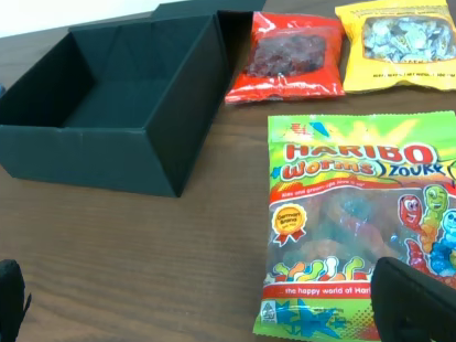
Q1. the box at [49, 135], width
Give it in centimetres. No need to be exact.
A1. 21 centimetres wide.

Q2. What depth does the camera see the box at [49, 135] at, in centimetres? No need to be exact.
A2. Approximately 29 centimetres.

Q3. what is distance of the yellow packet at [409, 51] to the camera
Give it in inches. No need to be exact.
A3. 13 inches.

